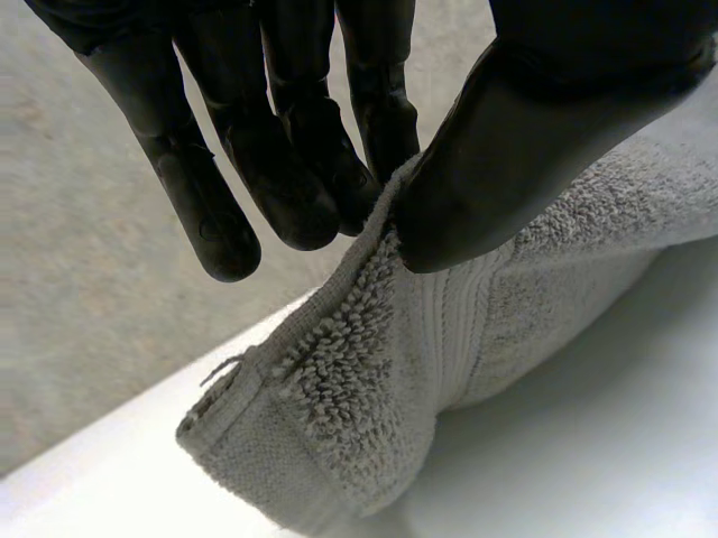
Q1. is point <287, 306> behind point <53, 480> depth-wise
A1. yep

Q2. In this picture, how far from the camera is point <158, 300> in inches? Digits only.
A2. 26.1

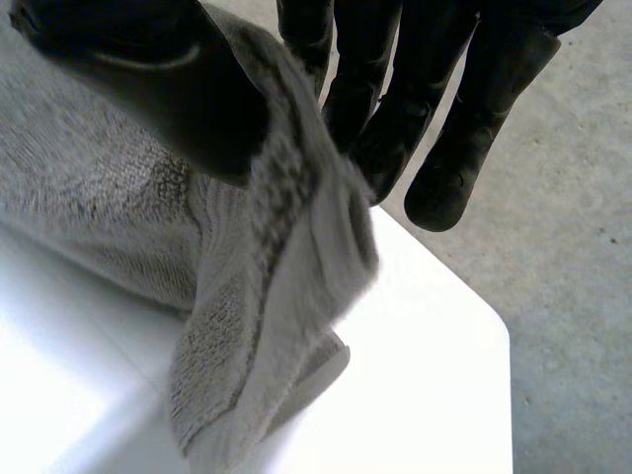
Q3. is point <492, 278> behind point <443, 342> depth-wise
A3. yep

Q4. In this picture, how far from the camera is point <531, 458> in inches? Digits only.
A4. 29.9

